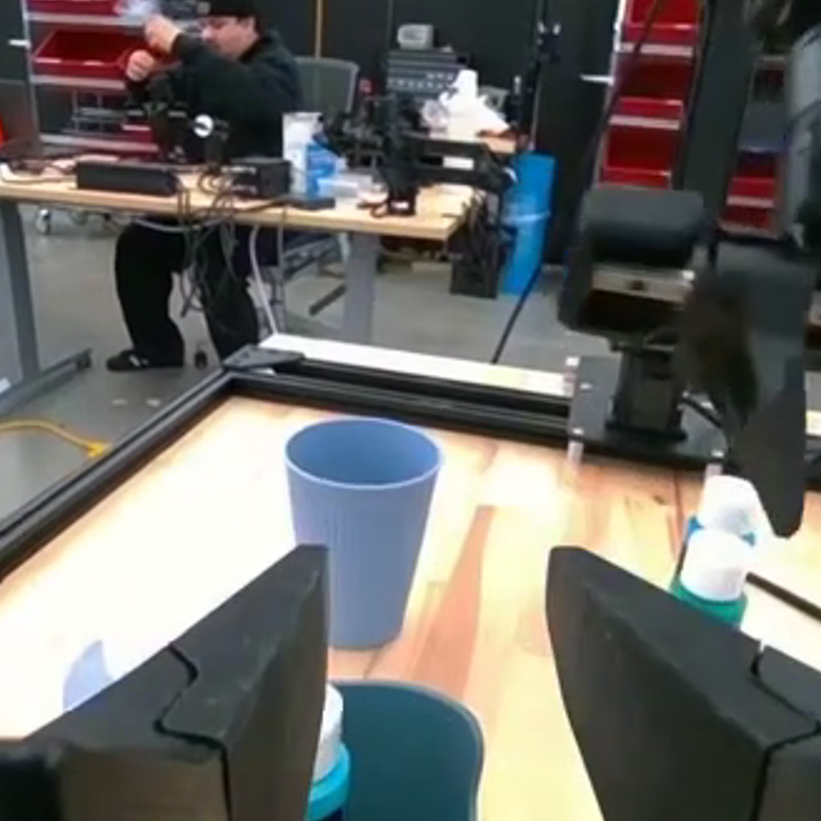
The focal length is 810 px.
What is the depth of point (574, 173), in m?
4.344
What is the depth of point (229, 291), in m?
2.375
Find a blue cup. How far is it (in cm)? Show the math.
Location: (359, 461)
Endpoints: (364, 419), (364, 647)
Size in pixels = 647 - 419 = 228 px
Actual size ≈ 12.2 cm
Distance from the camera = focal length * actual size / size in pixels = 810 * 12.2 / 228 = 43.3 cm
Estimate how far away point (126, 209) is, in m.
2.094
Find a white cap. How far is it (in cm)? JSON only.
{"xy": [717, 566], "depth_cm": 35.5}
